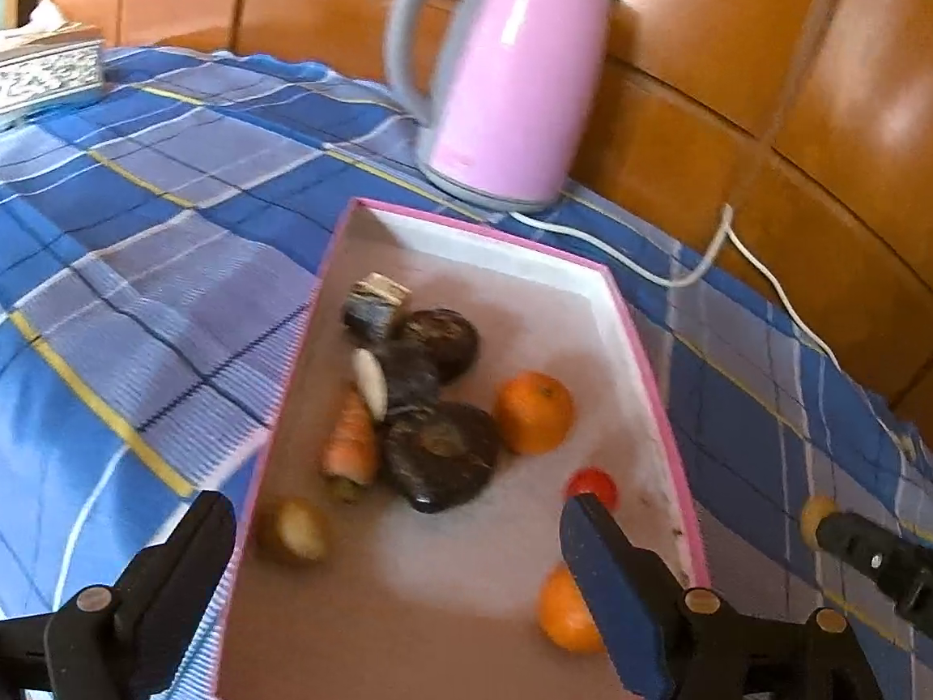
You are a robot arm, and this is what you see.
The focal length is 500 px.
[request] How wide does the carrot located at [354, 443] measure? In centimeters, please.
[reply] 2.0 cm
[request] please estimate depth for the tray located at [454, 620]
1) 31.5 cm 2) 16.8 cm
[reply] 2
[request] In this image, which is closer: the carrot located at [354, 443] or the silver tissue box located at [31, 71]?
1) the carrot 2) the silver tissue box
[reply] 1
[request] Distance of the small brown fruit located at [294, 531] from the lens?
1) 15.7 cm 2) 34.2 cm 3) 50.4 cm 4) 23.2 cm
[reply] 1
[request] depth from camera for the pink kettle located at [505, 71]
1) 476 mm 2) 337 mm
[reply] 2
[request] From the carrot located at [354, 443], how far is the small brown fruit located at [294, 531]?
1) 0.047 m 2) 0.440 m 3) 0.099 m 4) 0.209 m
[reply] 1
